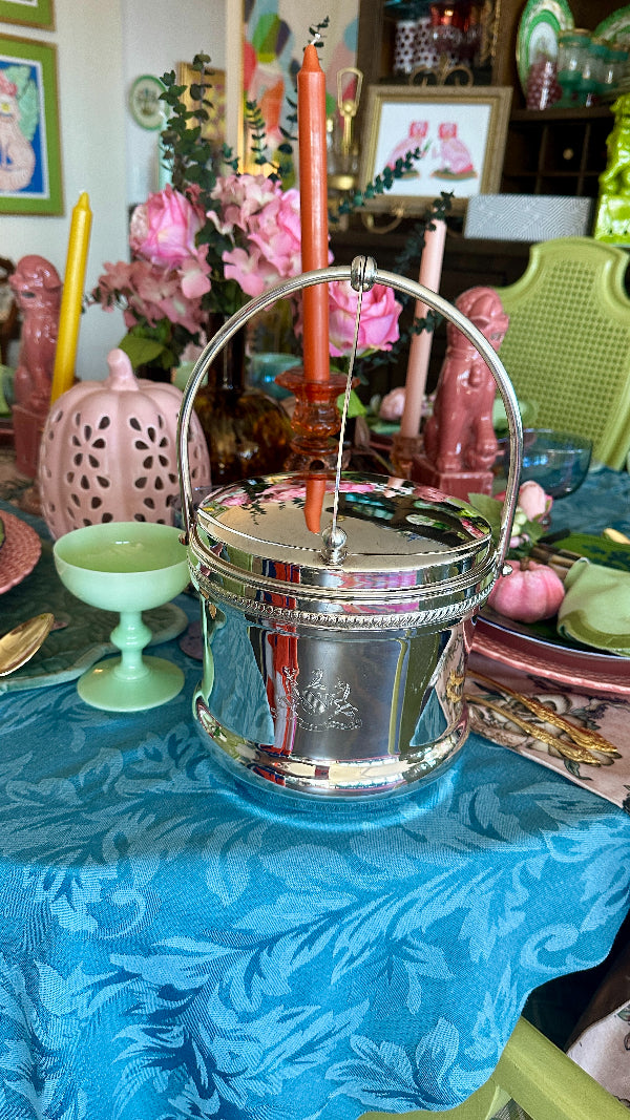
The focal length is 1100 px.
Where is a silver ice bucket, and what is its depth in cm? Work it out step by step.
Pixel: (341, 612)
Opposite edges: (323, 790), (377, 276)
Size in pixels = √((377 − 323)² + (790 − 276)²) = 517 px
True size ≈ 30.7 cm
Distance from the camera = focal length × true size ÷ size in pixels = 1100 × 30.7 ÷ 517 = 65.3 cm
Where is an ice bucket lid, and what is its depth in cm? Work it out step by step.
Pixel: (378, 541)
Opposite edges: (194, 532), (492, 552)
Size in pixels = √((492 − 194)² + (552 − 532)²) = 299 px
True size ≈ 17.7 cm
Distance from the camera = focal length × true size ÷ size in pixels = 1100 × 17.7 ÷ 299 = 65.1 cm
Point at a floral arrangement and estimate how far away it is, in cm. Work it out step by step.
Pixel: (222, 242)
Opposite edges: (146, 202), (397, 338)
Size in pixels = √((397 − 146)² + (338 − 202)²) = 285 px
True size ≈ 24.0 cm
Distance from the camera = focal length × true size ÷ size in pixels = 1100 × 24.0 ÷ 285 = 92.6 cm
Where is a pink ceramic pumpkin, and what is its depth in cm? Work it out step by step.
Pixel: (116, 450)
Opposite edges: (46, 522), (176, 389)
Size in pixels = √((176 − 46)² + (522 − 389)²) = 186 px
True size ≈ 15.3 cm
Distance from the camera = focal length × true size ÷ size in pixels = 1100 × 15.3 ÷ 186 = 90.5 cm
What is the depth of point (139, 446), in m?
0.897
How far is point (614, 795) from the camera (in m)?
0.704
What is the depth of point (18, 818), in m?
0.661
